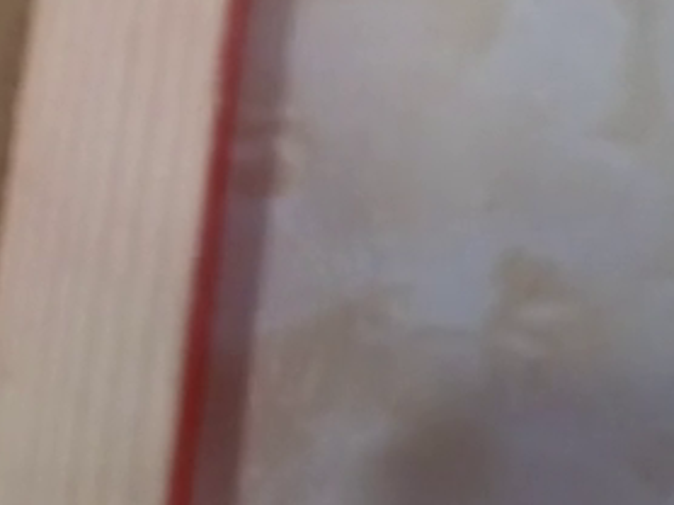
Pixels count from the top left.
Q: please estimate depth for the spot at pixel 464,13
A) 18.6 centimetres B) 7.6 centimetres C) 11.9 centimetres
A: C) 11.9 centimetres
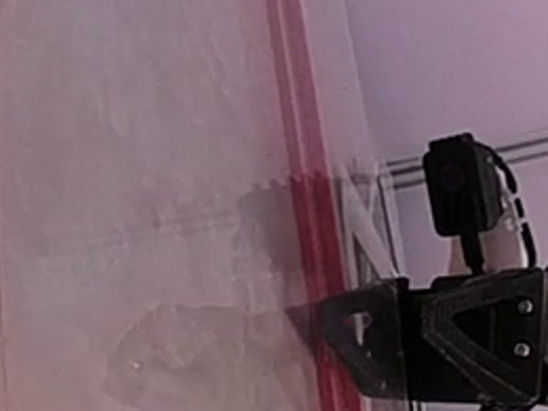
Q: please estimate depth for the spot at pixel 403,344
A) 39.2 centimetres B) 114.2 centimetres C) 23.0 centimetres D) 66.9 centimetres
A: A) 39.2 centimetres
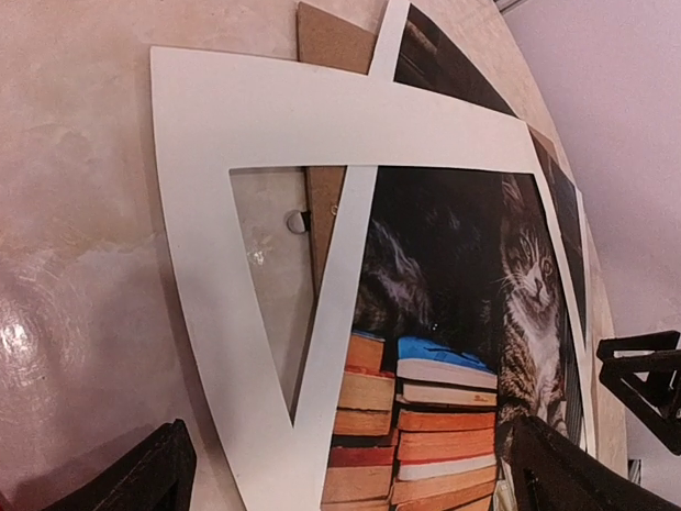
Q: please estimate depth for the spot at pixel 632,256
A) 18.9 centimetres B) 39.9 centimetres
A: B) 39.9 centimetres
